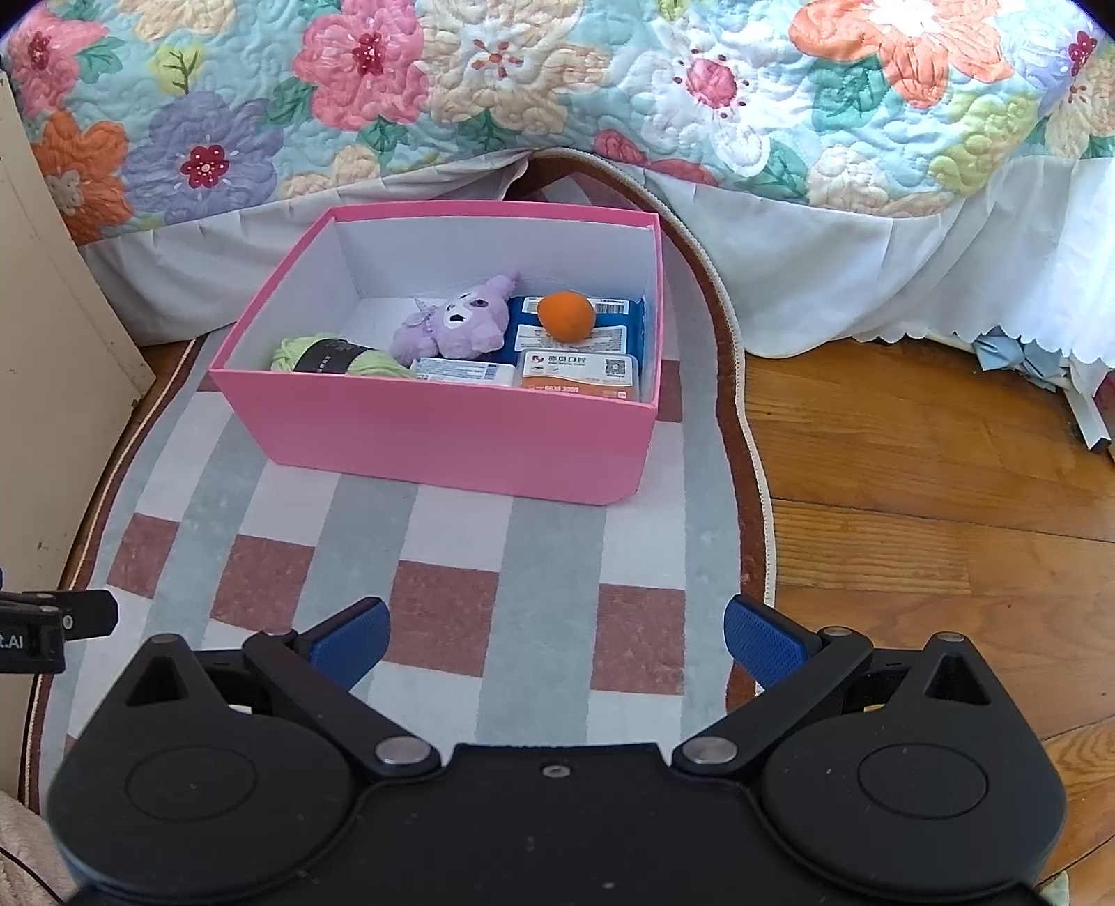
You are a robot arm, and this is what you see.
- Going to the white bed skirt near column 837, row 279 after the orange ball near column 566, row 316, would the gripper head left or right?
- Right.
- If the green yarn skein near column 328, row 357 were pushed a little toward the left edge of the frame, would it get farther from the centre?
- Yes.
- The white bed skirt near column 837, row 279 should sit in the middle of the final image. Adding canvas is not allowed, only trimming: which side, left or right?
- Left.
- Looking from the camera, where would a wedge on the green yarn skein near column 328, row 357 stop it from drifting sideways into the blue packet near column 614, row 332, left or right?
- Right.
